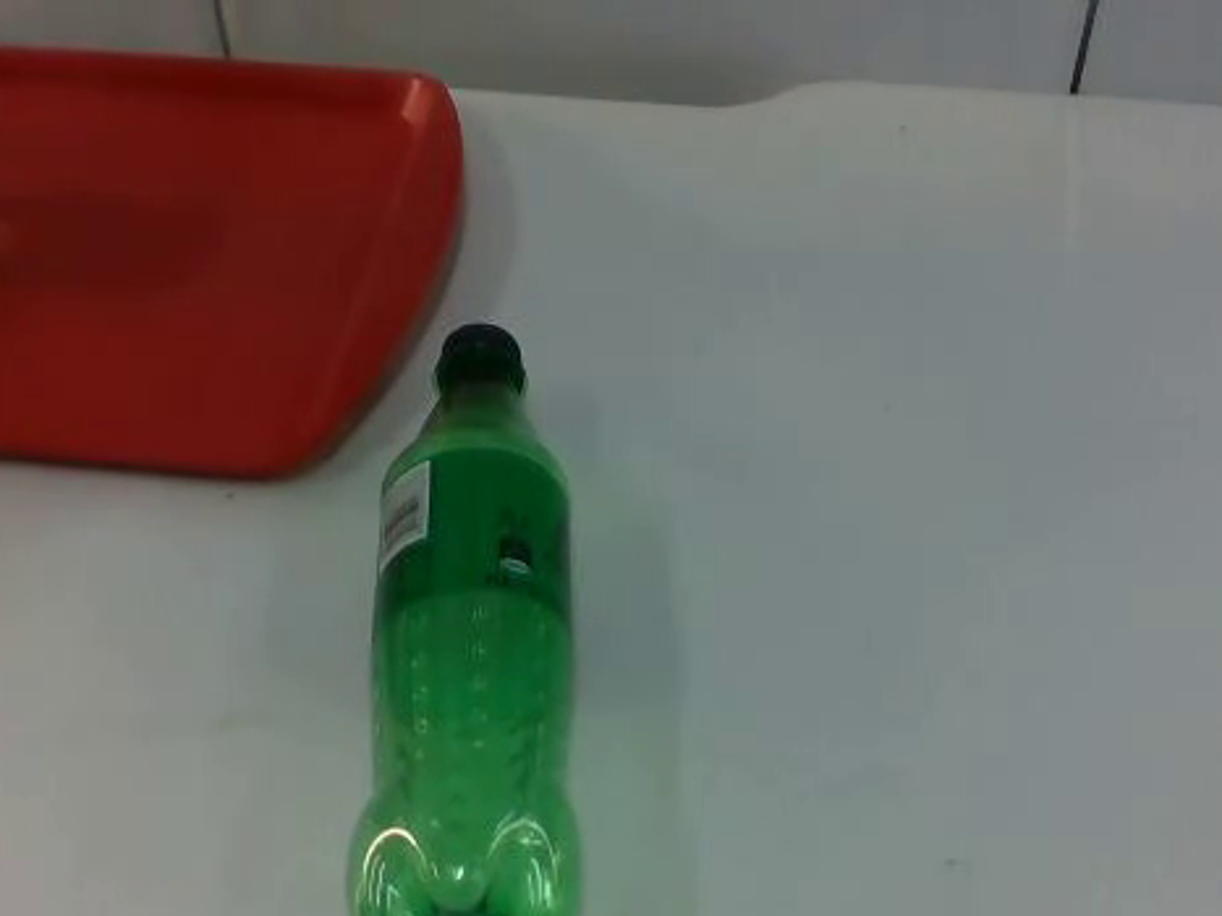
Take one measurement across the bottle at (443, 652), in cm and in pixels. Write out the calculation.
Physical size ≈ 5.7 cm
Edges: (372, 652), (571, 652)
Size in the image = 571 - 372 = 199 px
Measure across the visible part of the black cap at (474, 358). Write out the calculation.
Physical size ≈ 2.8 cm
Edges: (440, 358), (522, 358)
Size in the image = 522 - 440 = 82 px
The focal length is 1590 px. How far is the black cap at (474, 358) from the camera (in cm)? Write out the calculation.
Depth = focal length × physical size / size in the image = 1590 × 2.8 / 82 = 54.3 cm
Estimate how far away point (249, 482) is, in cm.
56.9
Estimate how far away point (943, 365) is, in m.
0.603
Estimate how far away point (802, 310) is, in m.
0.626
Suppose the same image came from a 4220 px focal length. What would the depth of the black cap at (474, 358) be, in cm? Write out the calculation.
Depth = focal length × physical size / size in the image = 4220 × 2.8 / 82 = 144.1 cm
